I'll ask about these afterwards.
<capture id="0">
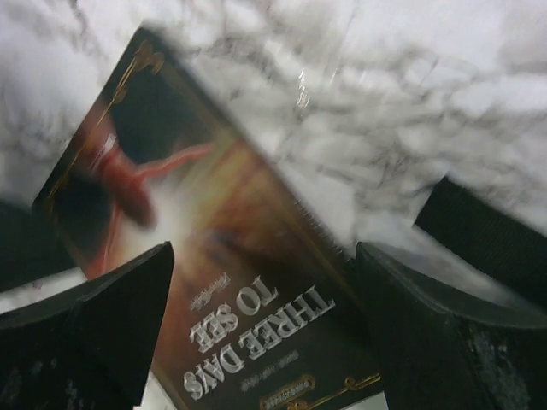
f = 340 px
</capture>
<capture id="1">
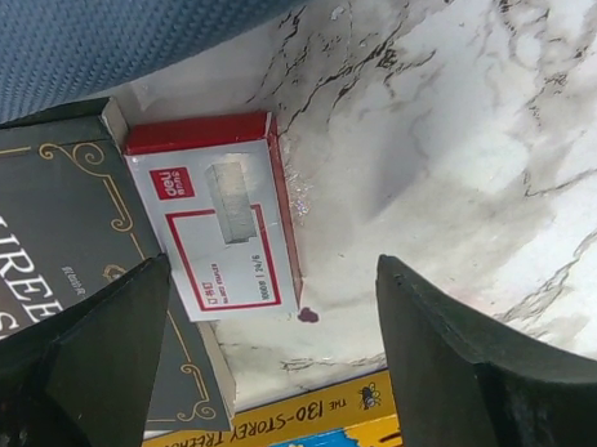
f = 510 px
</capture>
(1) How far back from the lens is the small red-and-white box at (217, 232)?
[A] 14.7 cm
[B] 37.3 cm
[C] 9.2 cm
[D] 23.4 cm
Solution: A
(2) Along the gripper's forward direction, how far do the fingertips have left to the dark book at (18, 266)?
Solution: 0.7 cm.
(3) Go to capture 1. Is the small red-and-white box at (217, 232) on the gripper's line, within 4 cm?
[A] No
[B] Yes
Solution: B
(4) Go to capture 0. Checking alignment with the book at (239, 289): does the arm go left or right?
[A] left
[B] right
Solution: A
